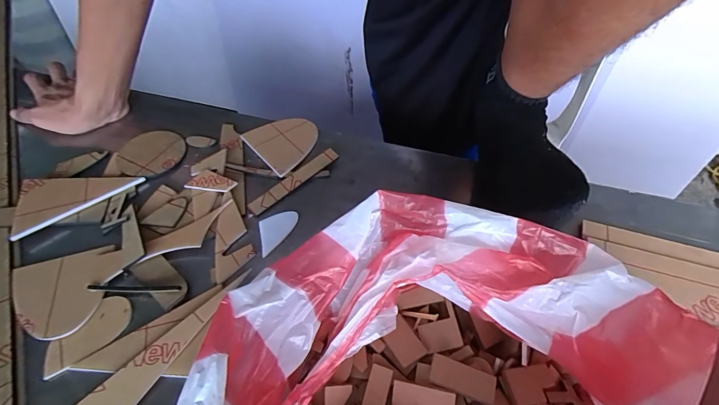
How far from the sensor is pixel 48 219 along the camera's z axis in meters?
0.344

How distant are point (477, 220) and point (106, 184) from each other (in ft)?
1.197

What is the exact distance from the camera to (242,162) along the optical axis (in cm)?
40.2

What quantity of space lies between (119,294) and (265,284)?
6.39 inches

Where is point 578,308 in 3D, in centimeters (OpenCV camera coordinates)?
(11.7, 5.6, 20.2)

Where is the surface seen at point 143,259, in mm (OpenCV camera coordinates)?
(-191, 50, 322)

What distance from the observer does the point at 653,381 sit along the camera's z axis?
202 millimetres

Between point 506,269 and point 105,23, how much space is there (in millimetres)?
412

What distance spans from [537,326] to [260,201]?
0.854 ft

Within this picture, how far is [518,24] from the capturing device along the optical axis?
28.5cm

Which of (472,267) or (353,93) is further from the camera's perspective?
(353,93)

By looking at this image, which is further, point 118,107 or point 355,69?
point 355,69

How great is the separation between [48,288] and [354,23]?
113.1 centimetres

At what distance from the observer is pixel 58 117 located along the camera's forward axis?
0.416 m

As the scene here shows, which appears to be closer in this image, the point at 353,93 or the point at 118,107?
the point at 118,107

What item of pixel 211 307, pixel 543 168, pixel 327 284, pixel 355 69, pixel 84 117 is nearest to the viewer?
pixel 327 284

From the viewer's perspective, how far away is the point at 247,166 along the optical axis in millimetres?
392

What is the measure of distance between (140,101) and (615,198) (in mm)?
555

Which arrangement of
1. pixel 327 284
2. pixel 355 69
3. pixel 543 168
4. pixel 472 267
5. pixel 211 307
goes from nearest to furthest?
pixel 472 267 → pixel 327 284 → pixel 211 307 → pixel 543 168 → pixel 355 69

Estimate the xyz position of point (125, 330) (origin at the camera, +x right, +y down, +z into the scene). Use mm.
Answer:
(-189, 103, 296)

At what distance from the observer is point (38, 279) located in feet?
1.029

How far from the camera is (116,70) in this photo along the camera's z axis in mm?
389

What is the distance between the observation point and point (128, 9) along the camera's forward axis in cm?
33.9
